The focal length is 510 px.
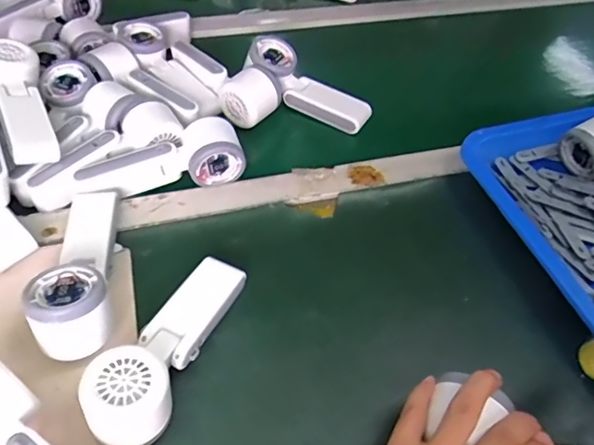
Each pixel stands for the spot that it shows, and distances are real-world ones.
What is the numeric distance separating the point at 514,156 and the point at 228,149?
31.5cm

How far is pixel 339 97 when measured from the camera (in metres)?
0.610

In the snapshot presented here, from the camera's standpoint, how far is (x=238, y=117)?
1.938 feet

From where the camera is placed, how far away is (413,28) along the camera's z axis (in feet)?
2.855

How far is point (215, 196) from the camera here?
0.518 m

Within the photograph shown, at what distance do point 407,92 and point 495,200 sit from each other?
0.578 metres

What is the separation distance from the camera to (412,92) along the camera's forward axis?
39.44 inches

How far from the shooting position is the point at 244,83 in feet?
1.867

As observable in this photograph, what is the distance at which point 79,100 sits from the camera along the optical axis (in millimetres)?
549

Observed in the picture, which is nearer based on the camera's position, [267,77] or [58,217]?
[58,217]

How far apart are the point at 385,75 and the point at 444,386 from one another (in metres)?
0.787

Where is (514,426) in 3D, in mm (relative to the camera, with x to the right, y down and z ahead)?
(140, 131, 327)

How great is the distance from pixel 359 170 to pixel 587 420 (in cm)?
31.0

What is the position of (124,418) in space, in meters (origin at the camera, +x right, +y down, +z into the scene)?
(-0.113, 0.128, 0.331)

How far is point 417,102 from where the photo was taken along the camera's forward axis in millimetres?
1011

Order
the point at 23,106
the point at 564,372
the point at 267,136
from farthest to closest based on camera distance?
1. the point at 267,136
2. the point at 23,106
3. the point at 564,372

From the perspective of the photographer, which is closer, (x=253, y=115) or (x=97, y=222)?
(x=97, y=222)

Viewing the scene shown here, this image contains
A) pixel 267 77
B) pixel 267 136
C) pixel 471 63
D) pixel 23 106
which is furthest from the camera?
pixel 471 63

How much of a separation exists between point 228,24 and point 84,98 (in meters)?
0.442

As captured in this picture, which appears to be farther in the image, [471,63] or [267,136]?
[471,63]

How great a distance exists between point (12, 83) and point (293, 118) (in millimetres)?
309

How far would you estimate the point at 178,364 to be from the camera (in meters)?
0.378

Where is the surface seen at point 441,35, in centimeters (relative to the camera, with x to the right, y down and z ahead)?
(23.7, -30.6, 82.9)
